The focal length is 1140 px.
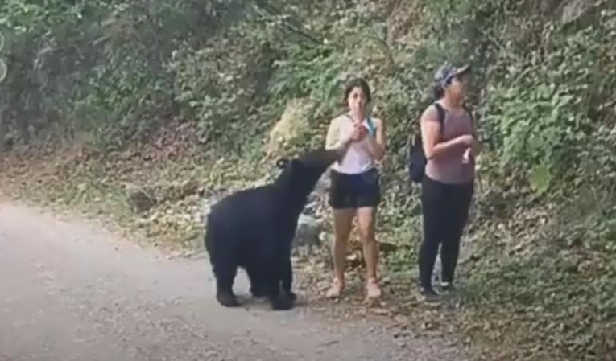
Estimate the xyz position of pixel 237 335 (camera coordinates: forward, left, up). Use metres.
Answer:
(7.29, 0.45, -0.99)

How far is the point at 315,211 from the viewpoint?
10.6m

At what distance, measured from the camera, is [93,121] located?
15.9 m

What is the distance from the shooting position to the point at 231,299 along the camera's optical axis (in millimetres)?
8031

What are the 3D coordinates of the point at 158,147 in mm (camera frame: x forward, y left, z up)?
(14749, 1933, 426)

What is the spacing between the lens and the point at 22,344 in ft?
24.1

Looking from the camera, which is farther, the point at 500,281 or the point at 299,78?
the point at 299,78

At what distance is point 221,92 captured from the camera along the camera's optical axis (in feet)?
47.5

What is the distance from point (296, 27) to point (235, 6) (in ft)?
5.14

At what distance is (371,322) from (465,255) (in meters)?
1.76

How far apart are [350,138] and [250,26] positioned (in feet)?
25.0

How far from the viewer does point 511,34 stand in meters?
11.1

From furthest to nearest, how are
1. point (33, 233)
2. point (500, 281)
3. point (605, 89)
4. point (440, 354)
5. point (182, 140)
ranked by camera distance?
point (182, 140)
point (33, 233)
point (605, 89)
point (500, 281)
point (440, 354)

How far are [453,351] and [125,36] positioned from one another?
34.0 feet

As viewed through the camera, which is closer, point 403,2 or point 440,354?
point 440,354

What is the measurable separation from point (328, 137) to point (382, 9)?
229 inches

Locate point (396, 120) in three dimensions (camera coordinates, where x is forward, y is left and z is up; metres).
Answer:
(11.25, -0.87, 0.59)

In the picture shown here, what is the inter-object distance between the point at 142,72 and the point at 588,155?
26.7 feet

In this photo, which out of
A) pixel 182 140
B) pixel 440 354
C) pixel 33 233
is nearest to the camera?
pixel 440 354

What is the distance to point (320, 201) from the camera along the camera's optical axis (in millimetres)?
10781

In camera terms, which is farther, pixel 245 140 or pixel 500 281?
pixel 245 140

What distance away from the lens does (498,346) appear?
6.81 metres

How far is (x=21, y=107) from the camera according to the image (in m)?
17.2
